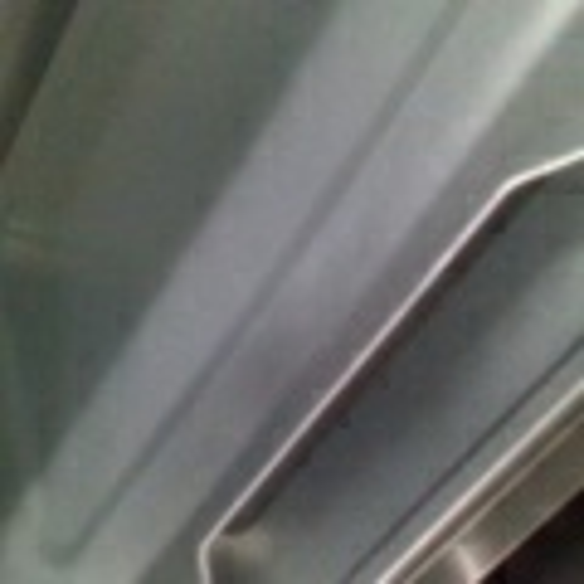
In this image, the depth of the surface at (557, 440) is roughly 0.159 metres.
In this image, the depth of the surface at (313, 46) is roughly 0.150 metres.
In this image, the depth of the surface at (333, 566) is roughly 0.199 metres.
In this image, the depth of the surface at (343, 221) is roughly 0.136 metres.
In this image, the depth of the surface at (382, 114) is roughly 0.133 metres.
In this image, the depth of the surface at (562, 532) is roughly 0.163 metres.
